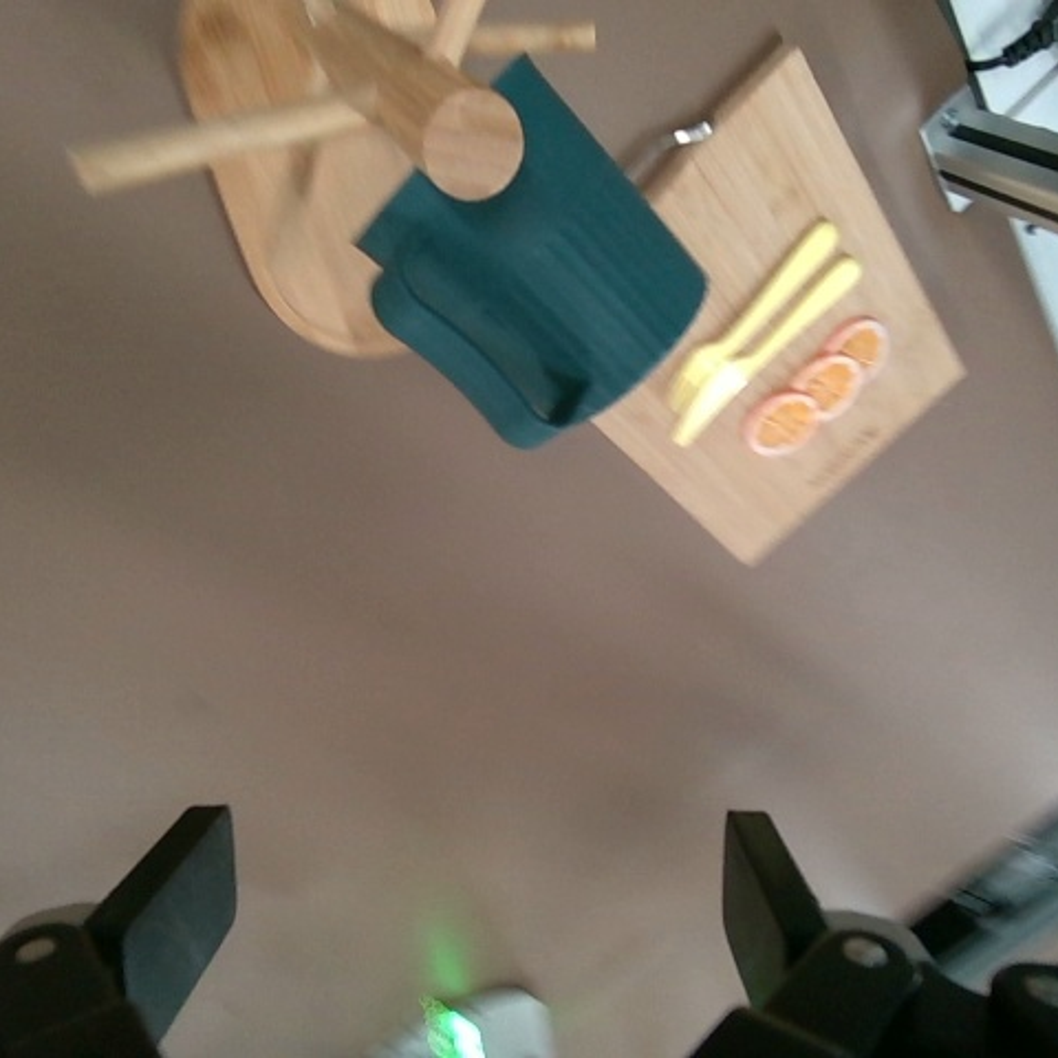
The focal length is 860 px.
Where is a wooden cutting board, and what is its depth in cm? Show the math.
Location: (737, 197)
Edge pixels: (617, 447), (878, 206)
Size in the image = √((878 - 617)² + (447 - 206)²) = 355 px
Actual size ≈ 23.9 cm
Distance = focal length · actual size / size in the image = 860 · 23.9 / 355 = 57.9 cm
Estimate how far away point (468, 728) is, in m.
0.768
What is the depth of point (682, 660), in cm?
82.0
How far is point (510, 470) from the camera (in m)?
0.616
